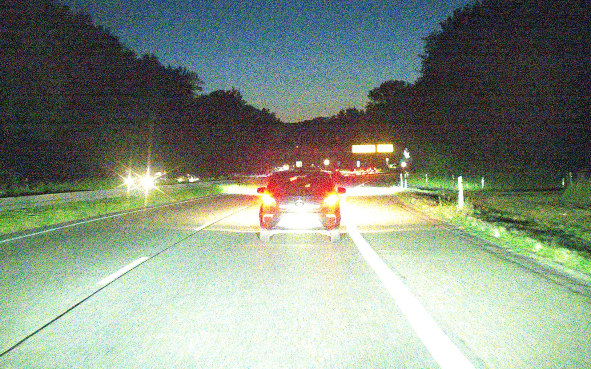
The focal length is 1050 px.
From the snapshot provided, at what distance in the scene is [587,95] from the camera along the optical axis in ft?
224

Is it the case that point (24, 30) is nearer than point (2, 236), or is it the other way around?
point (2, 236)

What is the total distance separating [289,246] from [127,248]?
10.8 feet

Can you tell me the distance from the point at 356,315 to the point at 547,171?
67388 millimetres

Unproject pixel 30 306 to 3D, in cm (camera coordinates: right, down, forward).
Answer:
(-293, 140, 1176)

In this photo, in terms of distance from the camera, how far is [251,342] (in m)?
9.43

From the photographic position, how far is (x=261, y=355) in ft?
28.8

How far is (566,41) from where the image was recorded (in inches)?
2798

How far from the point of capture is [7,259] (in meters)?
18.0

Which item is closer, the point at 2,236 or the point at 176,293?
the point at 176,293

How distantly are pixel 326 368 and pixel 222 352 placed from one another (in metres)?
1.09

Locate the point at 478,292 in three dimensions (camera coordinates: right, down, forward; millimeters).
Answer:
(2336, 1404, 13318)

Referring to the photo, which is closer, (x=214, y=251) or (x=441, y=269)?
(x=441, y=269)

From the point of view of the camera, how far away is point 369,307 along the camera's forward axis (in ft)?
38.8

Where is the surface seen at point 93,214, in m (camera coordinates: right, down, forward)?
(-6.11, 1.04, 32.20)

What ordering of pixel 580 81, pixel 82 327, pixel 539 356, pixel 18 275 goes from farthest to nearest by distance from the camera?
1. pixel 580 81
2. pixel 18 275
3. pixel 82 327
4. pixel 539 356

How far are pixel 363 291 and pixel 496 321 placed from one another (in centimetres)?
285

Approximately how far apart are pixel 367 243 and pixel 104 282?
8.89 meters

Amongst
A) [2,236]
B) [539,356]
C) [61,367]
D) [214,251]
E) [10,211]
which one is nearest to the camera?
[61,367]

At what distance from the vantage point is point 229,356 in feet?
28.7

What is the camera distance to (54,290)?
13.2 m

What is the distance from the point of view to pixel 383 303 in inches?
485

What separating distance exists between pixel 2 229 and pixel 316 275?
34.0 feet
